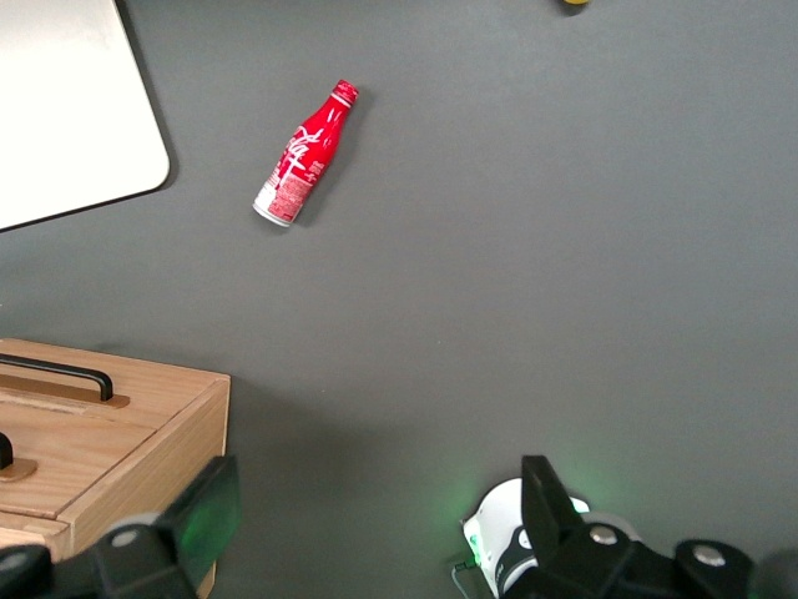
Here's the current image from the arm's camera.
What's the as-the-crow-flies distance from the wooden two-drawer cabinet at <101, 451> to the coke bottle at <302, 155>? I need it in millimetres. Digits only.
376
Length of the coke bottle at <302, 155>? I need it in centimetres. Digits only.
18.8
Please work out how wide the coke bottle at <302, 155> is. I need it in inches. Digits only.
2.1
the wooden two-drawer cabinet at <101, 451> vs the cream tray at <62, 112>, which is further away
cream tray
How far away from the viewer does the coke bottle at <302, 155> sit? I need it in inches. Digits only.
22.2
